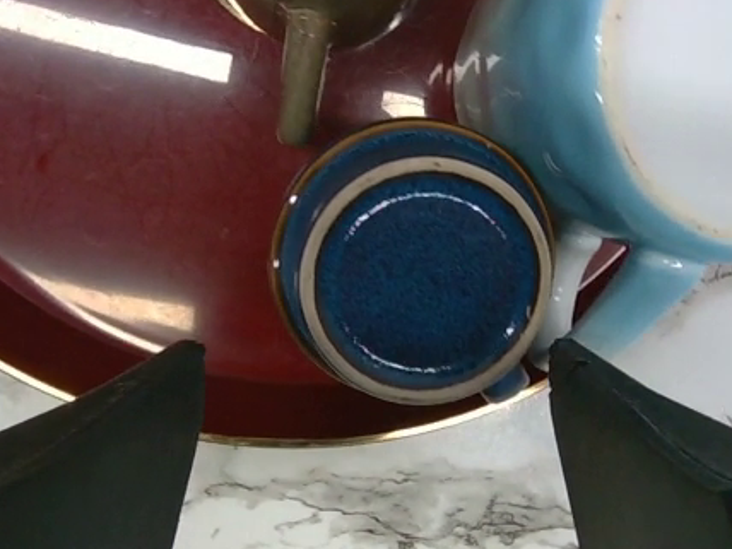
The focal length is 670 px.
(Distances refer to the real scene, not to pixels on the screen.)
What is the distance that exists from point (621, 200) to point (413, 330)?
0.048 metres

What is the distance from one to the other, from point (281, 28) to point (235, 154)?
43 mm

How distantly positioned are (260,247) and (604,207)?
0.363 ft

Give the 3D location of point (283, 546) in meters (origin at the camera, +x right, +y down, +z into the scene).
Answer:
(-0.029, 0.094, 0.235)

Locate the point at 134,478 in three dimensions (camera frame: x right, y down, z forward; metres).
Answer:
(-0.038, 0.033, 0.112)

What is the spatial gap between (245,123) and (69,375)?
0.088m

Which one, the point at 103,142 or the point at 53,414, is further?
the point at 103,142

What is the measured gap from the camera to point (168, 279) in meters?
0.209

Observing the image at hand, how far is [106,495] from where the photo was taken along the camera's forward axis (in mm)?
102

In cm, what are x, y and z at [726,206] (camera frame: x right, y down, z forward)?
(6.8, -1.3, 12.3)

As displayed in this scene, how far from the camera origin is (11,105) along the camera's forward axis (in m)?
0.196

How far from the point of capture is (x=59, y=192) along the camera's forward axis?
0.661 ft

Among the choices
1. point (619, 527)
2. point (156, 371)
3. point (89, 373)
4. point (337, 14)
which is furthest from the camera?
point (89, 373)

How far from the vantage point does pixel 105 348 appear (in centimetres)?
20.8

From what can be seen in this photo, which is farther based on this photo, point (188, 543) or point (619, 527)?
point (188, 543)

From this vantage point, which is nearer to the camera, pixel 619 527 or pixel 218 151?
pixel 619 527

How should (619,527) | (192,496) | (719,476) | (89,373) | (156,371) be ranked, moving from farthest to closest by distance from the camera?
(192,496), (89,373), (156,371), (619,527), (719,476)

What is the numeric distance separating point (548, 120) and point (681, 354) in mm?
137

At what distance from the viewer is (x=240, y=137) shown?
0.661 feet

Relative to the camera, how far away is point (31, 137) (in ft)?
0.649

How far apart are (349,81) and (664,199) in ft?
0.354

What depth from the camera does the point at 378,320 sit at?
0.133m

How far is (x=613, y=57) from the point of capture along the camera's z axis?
11.5cm
